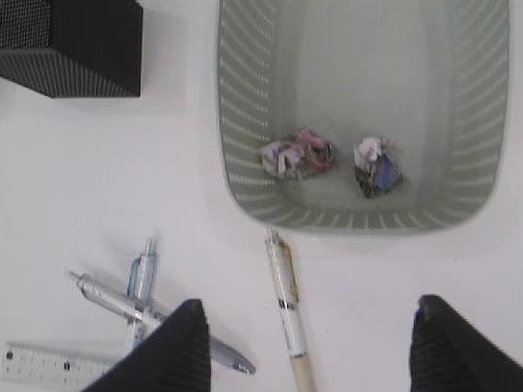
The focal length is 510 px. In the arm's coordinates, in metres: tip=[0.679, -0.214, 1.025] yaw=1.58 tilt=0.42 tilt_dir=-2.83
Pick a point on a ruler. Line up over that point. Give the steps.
Ruler: pixel (29, 364)
Spot straight below the gripper: (340, 240)
Offset right in the image ≈ -0.236 m
Offset up in the image ≈ -0.101 m
Image right, in the arm's axes = (cos(yaw), sin(yaw)) = (cos(1.58), sin(1.58)) = (-0.009, 1.000)
Image up, in the arm's axes = (-sin(yaw), cos(yaw)) = (-1.000, -0.009)
Move = offset right · image right + offset up · image up = -0.236 · (-0.009, 1.000) + (-0.101) · (-1.000, -0.009) = (0.103, -0.235) m
New position = tip + move = (0.679, -0.214) + (0.103, -0.235) = (0.782, -0.449) m
Length of the move = √(0.103² + (-0.235)²) = 0.257 m
Lined up to begin with (within 0.02 m)? 0.257 ≥ 0.02, so no
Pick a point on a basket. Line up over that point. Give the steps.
Basket: pixel (347, 57)
Spot straight below the gripper: (340, 240)
Offset right in the image ≈ 0.002 m
Offset up in the image ≈ 0.123 m
Image right, in the arm's axes = (cos(yaw), sin(yaw)) = (cos(1.58), sin(1.58)) = (-0.009, 1.000)
Image up, in the arm's axes = (-sin(yaw), cos(yaw)) = (-1.000, -0.009)
Move = offset right · image right + offset up · image up = 0.002 · (-0.009, 1.000) + 0.123 · (-1.000, -0.009) = (-0.123, 0.001) m
New position = tip + move = (0.679, -0.214) + (-0.123, 0.001) = (0.556, -0.213) m
Length of the move = √((-0.123)² + 0.001²) = 0.123 m
Lined up to begin with (within 0.02 m)? 0.123 ≥ 0.02, so no
